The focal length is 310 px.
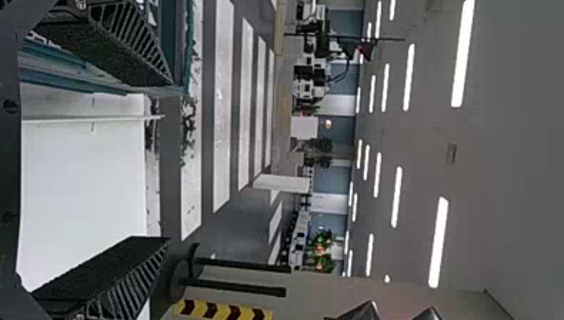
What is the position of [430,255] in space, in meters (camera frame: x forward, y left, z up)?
(4.278, -2.056, -1.320)

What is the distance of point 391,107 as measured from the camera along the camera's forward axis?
7412 mm

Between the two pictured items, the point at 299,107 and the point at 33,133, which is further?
the point at 299,107

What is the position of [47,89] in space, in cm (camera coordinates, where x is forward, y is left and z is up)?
(41.2, 31.6, 9.5)

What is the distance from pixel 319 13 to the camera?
865.1 centimetres

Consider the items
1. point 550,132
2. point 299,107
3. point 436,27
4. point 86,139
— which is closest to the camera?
point 86,139

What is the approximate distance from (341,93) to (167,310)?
12121mm

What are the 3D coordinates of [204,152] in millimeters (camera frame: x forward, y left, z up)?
(2928, 730, 74)

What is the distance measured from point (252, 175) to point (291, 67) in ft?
13.468

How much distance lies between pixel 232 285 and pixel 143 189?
6.488ft

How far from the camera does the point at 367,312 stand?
68.91 inches

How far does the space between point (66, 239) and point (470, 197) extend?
3684 mm

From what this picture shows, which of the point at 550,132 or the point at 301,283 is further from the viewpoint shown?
the point at 301,283

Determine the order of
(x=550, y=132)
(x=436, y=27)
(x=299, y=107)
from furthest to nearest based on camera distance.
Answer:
(x=299, y=107)
(x=436, y=27)
(x=550, y=132)

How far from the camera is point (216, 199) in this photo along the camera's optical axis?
3317 millimetres

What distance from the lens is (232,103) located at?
362.8 centimetres

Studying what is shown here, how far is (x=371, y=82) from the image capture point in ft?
34.934

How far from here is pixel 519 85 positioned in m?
2.612

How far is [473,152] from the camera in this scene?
3318 millimetres

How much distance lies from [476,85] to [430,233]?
209.8 cm

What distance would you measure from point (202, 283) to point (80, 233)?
2.144 meters

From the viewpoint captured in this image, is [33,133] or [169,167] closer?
[33,133]

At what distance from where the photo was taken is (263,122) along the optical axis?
5.508 metres
